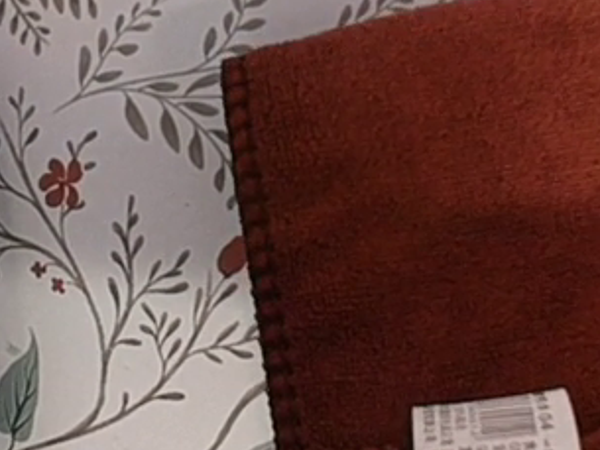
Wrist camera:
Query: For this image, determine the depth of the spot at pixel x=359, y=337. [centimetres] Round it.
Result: Around 13 cm.
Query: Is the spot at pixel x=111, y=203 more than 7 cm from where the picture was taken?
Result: Yes
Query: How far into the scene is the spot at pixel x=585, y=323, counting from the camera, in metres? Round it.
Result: Around 0.12 m.
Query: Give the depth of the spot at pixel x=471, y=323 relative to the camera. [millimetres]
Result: Looks like 128 mm.
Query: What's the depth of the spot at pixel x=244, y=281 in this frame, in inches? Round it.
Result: I'd say 6 in.
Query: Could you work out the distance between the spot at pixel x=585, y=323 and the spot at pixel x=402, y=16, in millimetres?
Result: Around 72 mm.
